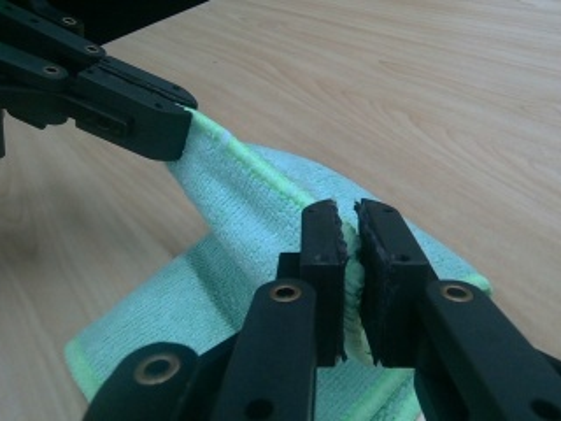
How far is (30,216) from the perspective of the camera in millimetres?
264

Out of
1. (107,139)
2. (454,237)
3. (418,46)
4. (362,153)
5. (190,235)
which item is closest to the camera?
(107,139)

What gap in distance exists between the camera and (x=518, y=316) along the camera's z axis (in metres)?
0.148

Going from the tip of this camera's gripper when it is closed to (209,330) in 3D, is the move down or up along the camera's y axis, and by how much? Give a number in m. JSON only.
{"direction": "down", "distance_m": 0.048}

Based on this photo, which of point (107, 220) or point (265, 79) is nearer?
point (107, 220)

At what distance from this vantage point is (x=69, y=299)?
20.7cm

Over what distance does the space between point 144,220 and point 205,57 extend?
23.0 centimetres

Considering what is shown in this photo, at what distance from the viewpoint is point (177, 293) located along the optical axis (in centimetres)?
19.1

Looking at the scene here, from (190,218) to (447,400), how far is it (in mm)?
190

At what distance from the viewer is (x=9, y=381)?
18.1 cm

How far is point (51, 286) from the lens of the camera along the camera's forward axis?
215 mm

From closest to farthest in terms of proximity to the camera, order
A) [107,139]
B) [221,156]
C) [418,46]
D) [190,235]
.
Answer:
[221,156], [107,139], [190,235], [418,46]

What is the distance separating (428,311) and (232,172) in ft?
0.253

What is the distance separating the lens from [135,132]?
148 mm

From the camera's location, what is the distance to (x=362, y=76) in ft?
1.017

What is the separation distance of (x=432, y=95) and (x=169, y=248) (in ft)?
0.685

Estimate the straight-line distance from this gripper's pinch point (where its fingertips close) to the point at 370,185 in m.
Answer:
0.115

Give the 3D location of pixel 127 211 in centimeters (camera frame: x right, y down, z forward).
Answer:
(-9.5, 0.1, 24.7)

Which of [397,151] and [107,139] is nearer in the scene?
[107,139]

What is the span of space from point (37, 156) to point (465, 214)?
31.9cm

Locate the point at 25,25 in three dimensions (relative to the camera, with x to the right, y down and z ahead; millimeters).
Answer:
(-98, -72, 156)

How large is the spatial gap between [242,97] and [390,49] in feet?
0.457

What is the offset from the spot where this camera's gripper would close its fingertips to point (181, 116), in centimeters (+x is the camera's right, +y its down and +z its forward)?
(-5.6, -4.1, 3.4)

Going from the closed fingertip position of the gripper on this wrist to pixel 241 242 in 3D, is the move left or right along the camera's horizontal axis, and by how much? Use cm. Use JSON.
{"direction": "left", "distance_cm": 3.0}

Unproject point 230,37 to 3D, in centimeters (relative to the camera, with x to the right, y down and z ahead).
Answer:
(-5.4, -19.0, 42.4)

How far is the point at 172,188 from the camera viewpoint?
255 millimetres
